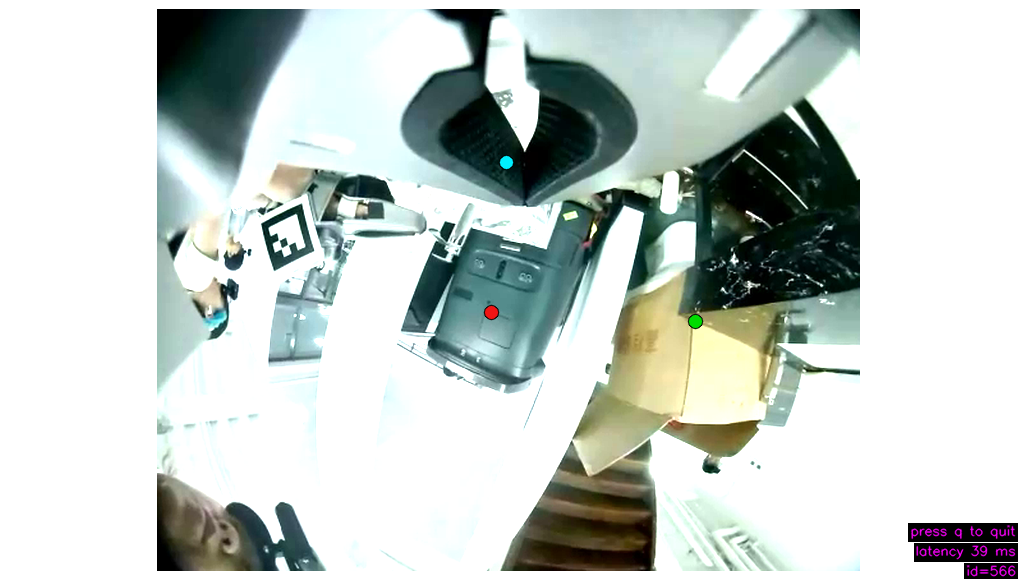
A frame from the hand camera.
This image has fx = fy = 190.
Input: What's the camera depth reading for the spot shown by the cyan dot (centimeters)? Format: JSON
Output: {"result_cm": 9}
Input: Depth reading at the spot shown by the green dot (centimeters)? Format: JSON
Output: {"result_cm": 39}
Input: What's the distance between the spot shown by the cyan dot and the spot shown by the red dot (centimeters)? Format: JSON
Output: {"result_cm": 75}
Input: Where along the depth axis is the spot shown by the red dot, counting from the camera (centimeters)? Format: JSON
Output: {"result_cm": 82}
